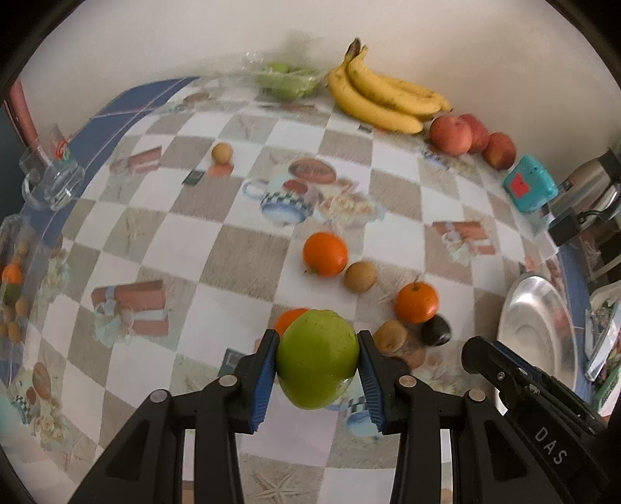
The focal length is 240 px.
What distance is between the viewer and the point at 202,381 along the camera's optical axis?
15.0 centimetres

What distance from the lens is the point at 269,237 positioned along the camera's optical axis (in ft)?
0.676

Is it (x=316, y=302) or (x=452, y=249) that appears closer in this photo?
(x=316, y=302)

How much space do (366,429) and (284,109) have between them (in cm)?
39.8

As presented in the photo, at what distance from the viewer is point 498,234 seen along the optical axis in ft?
0.836

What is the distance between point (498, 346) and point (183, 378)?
0.232m

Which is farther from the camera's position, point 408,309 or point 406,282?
point 406,282

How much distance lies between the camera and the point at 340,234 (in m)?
0.217

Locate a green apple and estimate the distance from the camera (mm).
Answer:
(317,359), 93 mm

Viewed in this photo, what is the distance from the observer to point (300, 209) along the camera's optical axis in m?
0.222

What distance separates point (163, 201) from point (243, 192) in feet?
0.294

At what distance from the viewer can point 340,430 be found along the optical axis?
0.489ft

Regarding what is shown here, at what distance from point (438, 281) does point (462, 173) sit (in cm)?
21.0

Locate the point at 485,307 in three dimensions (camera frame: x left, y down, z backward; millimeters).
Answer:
(-185, 37, -208)

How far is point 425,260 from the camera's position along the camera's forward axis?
21.9 cm

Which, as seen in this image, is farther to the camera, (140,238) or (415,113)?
(415,113)

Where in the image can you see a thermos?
[592, 182]

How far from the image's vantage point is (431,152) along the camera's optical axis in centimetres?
29.8

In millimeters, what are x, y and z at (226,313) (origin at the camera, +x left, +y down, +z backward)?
(68, 31, -174)
